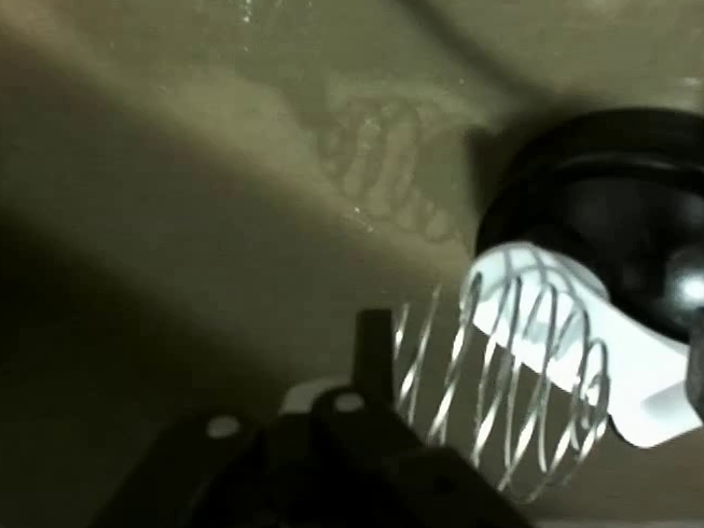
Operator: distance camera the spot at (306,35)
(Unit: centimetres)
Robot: roughly 23.1 cm
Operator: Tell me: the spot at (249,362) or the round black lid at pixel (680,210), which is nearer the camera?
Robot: the round black lid at pixel (680,210)
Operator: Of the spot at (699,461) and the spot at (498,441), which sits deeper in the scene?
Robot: the spot at (498,441)
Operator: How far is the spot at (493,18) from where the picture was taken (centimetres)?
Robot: roughly 20.0 cm
